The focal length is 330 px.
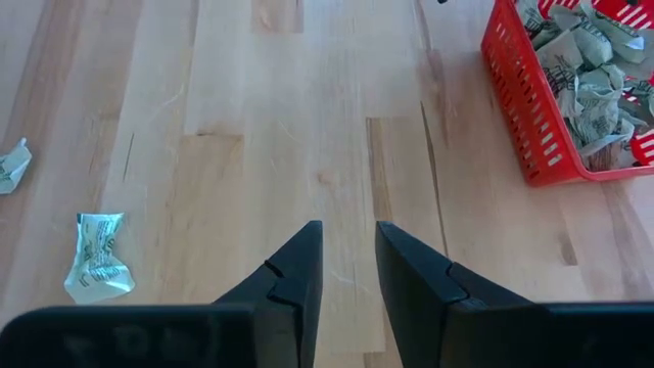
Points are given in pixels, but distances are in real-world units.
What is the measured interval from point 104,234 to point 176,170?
5.7 cm

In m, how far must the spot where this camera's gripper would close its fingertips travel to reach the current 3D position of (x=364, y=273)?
0.105

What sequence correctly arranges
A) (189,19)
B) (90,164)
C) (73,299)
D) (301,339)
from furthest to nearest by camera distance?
1. (189,19)
2. (90,164)
3. (73,299)
4. (301,339)

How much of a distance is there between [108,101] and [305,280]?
0.241 metres

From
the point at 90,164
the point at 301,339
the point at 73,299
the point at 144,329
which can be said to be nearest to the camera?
the point at 144,329

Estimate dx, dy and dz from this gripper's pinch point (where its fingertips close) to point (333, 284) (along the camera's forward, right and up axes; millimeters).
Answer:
(94, -5, -44)

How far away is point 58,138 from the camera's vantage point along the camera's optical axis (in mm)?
227

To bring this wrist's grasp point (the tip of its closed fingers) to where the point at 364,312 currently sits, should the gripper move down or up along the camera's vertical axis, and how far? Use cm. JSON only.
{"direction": "down", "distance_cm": 5.9}

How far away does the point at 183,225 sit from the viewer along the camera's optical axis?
21.1cm

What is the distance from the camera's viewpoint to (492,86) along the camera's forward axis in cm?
26.0

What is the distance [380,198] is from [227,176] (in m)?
0.104

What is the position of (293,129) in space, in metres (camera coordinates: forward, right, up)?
(0.239, -0.022, 0.037)

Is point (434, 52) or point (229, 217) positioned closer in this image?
point (229, 217)

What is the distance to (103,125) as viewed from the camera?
0.762 feet

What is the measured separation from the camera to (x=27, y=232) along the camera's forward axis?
204 mm

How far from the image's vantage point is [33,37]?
0.838 ft

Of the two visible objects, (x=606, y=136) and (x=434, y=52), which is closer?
(x=606, y=136)

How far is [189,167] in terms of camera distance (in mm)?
225

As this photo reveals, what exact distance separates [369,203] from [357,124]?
60 mm

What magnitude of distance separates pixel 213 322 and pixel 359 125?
0.218 metres

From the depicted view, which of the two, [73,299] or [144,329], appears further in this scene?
[73,299]

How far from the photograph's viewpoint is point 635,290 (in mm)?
210

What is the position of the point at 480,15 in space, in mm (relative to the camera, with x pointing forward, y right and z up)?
(285, 135, 143)

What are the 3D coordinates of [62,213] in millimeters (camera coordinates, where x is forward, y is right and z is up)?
(210, -167, -20)

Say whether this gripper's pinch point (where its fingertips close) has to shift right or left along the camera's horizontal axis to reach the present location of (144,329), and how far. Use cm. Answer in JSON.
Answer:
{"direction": "left", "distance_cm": 3.0}

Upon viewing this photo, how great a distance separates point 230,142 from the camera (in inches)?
9.15

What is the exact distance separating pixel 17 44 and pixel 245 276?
25.2cm
